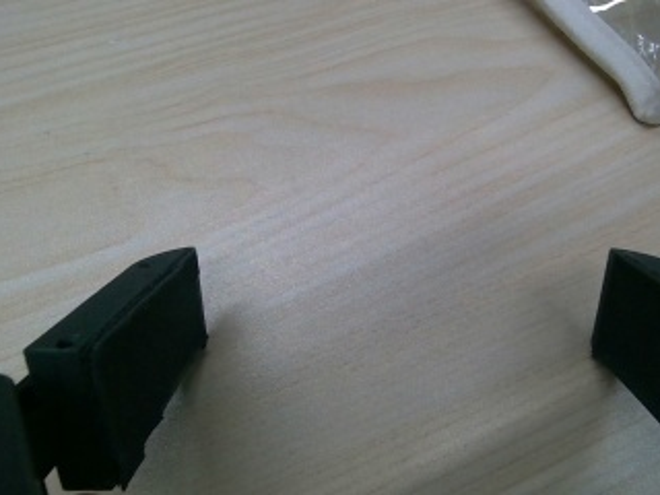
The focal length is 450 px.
### Depth-wise, which is further back, the spot at pixel [242, 143] or the spot at pixel [619, 372]?
The spot at pixel [242, 143]

### What depth does the camera see the pouch near [648, 97] at?
125 millimeters

### Is the spot at pixel [9, 273] nearer the camera than the spot at pixel [549, 34] is?
Yep

### is the spot at pixel [118, 42] closer than 200 millimeters to the camera
Yep

### Estimate the distance that separates the spot at pixel [242, 143] and the pouch near [648, 97].
120 millimeters

### How far are the spot at pixel [477, 225] and the spot at pixel [306, 376] from each other?
57 millimeters

